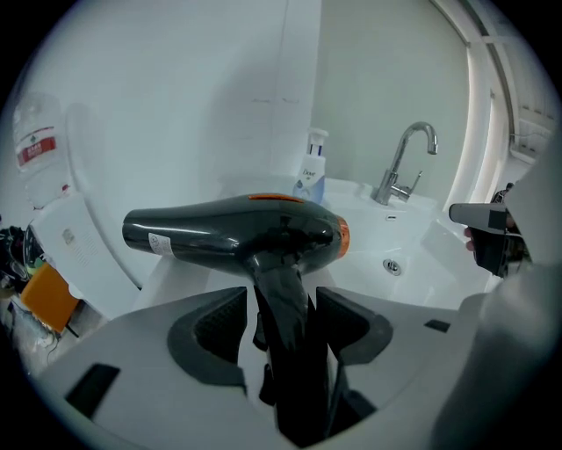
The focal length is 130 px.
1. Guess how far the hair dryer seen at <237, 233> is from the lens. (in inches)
3.9 in
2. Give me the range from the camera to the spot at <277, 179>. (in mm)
349 mm
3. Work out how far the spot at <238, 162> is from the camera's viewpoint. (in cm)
32.9 cm
